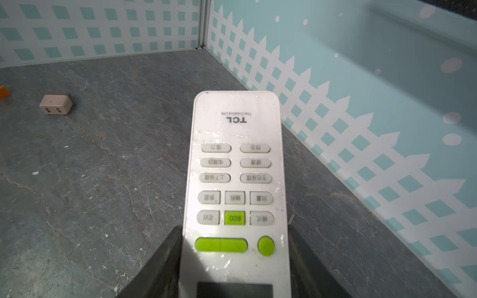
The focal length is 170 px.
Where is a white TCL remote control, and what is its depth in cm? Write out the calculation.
Position in the image: (235, 180)
Endpoints: (185, 194), (285, 194)
Size in pixels = 285 - 185 = 100 px
Actual size ≈ 5.4 cm
Distance = focal length * actual size / size in pixels = 170 * 5.4 / 100 = 9.2 cm
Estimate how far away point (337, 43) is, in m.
0.390
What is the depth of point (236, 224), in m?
0.087
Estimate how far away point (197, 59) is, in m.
0.650
